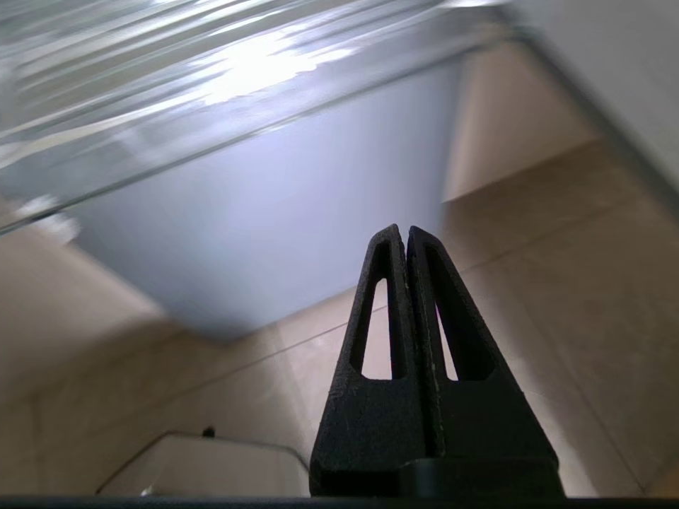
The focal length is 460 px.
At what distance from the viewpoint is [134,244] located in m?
0.717

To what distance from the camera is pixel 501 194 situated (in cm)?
127.5

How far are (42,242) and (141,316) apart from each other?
35.5cm

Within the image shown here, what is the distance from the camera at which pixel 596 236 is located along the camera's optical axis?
1201 millimetres

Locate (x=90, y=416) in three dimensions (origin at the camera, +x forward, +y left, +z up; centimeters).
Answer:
(117.9, 62.0, -40.4)

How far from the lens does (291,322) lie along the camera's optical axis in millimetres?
1206

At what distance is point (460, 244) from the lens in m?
1.234

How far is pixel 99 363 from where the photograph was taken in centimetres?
120.2

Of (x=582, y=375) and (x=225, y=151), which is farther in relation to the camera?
(x=582, y=375)

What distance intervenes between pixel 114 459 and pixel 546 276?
1.166 m

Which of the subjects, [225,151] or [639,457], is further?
[639,457]

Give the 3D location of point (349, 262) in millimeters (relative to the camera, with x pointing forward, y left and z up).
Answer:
(1060, -23, -19)

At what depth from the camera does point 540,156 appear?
1188 millimetres

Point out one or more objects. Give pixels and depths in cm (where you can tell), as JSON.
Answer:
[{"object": "fridge drawer", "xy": [158, 91]}, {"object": "bottom door panel", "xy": [265, 233], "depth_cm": 83.4}]

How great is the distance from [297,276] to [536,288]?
0.624 meters

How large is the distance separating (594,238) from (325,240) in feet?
2.506

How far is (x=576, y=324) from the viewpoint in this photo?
1.123 metres

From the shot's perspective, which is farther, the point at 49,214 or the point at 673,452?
the point at 673,452
